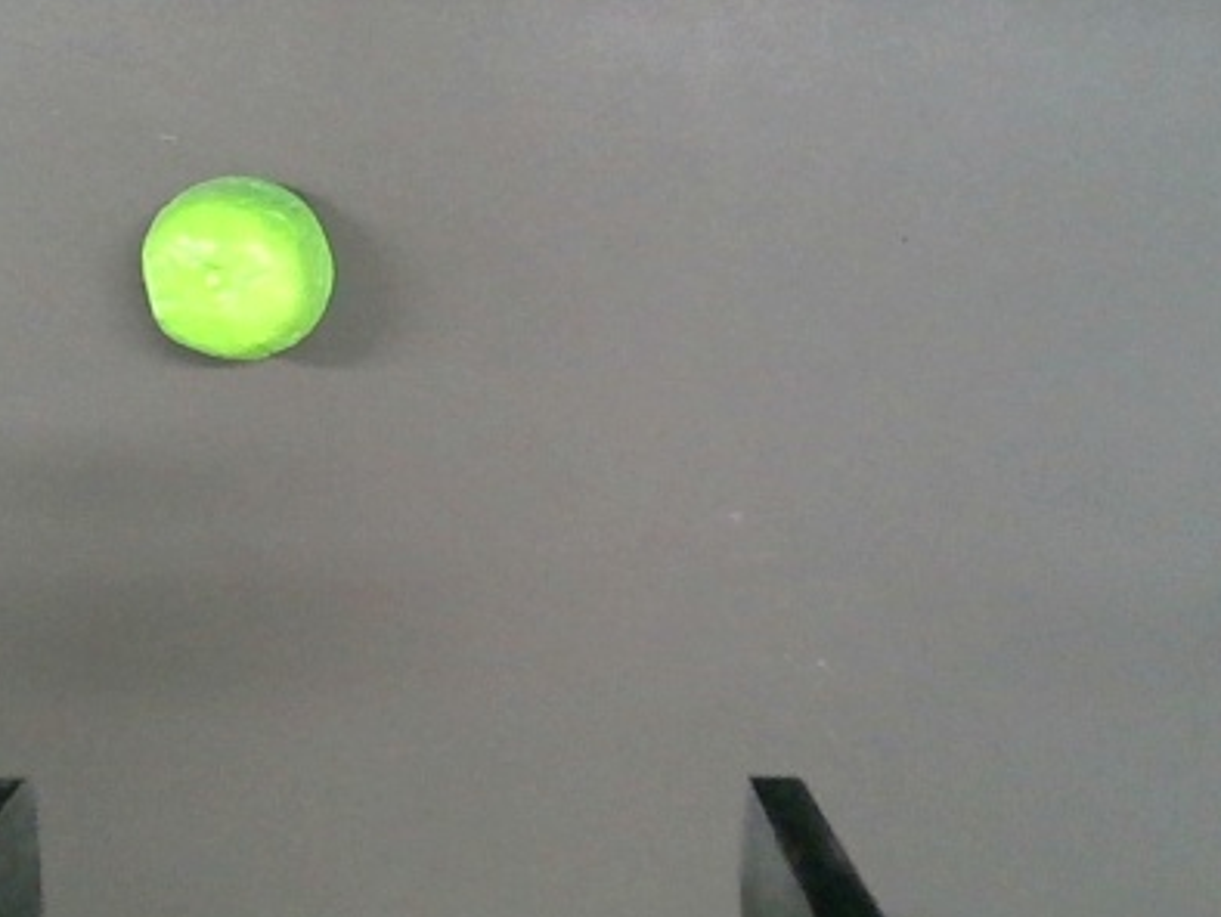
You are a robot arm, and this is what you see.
How wide is the apple, so I know how far to open the claw? I need it in cm.

7.9 centimeters

Report the depth value at the apple. I need it in cm.

47.0 centimeters

